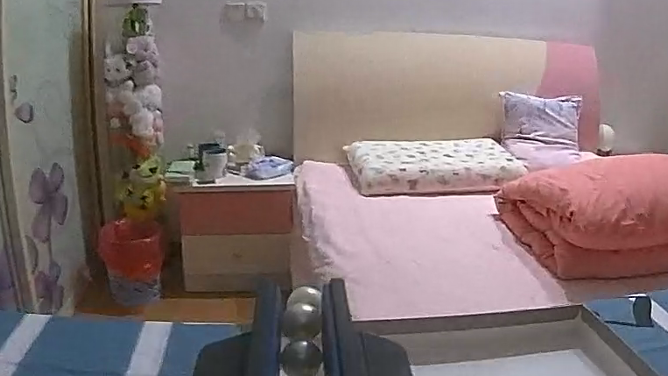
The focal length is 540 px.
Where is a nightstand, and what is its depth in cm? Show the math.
Pixel: (237, 224)
Endpoints: (233, 175), (237, 290)
Apparent span = √((237 − 233)² + (290 − 175)²) = 115 px
Real span ≈ 46.2 cm
Distance = focal length × real span / apparent span = 540 × 46.2 / 115 = 216.9 cm
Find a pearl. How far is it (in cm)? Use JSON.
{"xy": [300, 359], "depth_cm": 11.7}
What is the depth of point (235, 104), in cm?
229.8
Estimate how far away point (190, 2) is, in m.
2.196
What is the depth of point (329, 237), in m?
1.539
